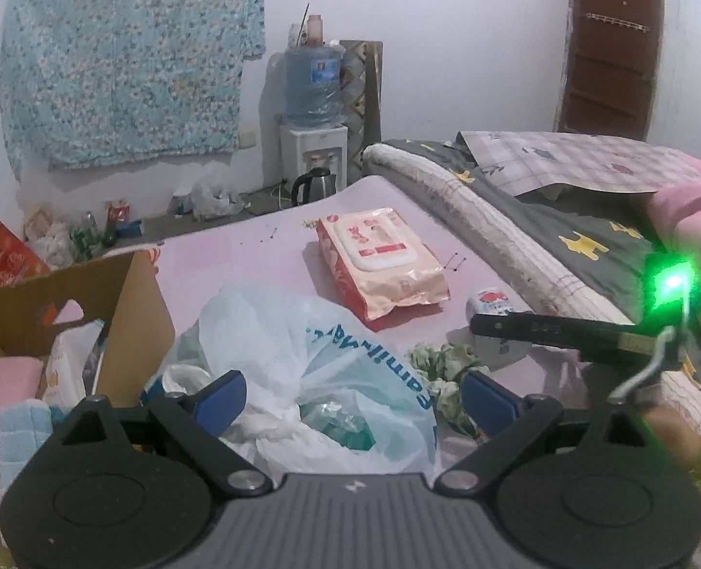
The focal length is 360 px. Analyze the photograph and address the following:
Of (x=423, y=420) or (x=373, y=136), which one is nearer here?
(x=423, y=420)

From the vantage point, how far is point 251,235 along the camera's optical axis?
56.4cm

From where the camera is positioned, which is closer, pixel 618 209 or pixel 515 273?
pixel 515 273

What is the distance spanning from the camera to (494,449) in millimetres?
69

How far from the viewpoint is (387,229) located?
0.46 metres

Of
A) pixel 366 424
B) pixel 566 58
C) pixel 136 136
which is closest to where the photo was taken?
pixel 366 424

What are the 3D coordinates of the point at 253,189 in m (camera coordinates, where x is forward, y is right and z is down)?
(1.826, -0.511, -0.505)

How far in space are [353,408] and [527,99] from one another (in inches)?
103.81

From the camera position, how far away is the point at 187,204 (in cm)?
161.8

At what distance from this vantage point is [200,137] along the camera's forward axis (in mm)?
1542

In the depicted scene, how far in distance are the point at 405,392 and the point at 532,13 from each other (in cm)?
268.5

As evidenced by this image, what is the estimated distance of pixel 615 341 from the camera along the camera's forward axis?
0.664 feet

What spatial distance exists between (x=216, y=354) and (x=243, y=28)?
1711mm

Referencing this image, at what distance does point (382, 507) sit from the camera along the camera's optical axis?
0.05 meters

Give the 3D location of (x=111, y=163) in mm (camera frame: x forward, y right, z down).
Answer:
(1386, -1144, -585)

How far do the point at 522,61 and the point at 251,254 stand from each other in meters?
2.40

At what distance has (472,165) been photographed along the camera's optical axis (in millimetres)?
668
